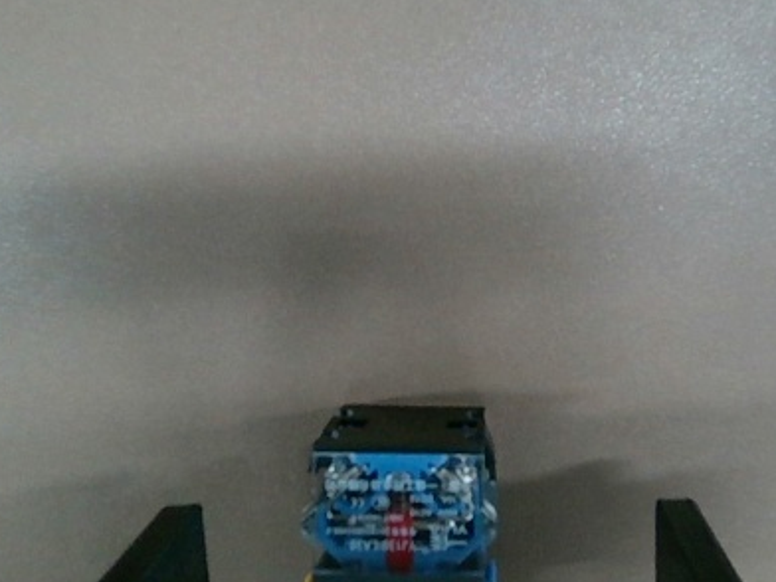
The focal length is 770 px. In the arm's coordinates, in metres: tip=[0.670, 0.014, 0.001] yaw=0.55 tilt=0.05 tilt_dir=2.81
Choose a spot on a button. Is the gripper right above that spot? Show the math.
Button: pixel (400, 519)
Where the gripper would land: (431, 515)
Error right in the image: about -0.004 m
Error up in the image: about 0.007 m
Image right, in the arm's axes = (cos(yaw), sin(yaw)) = (cos(0.55), sin(0.55)) = (0.853, 0.523)
Image up, in the arm's axes = (-sin(yaw), cos(yaw)) = (-0.523, 0.853)
Move = error right * image right + error up * image up = -0.004 * (0.853, 0.523) + 0.007 * (-0.523, 0.853) = (-0.007, 0.004) m
New position = tip + move = (0.670, 0.014) + (-0.007, 0.004) = (0.663, 0.018) m
Distance to move = sqrt((-0.007)^2 + 0.004^2) = 0.008 m
Lined up (within 0.02 m)? 0.008 < 0.02, so yes
